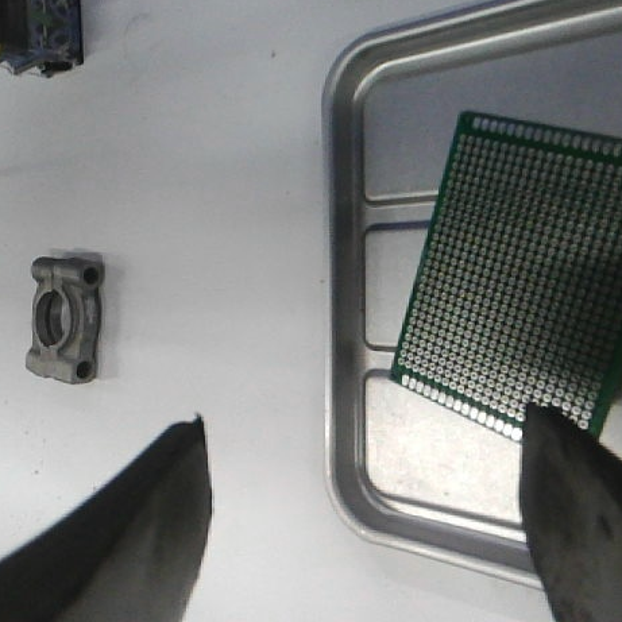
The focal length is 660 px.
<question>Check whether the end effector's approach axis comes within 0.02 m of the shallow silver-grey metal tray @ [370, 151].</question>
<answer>no</answer>
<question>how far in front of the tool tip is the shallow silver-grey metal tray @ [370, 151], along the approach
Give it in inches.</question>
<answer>4.1 in</answer>
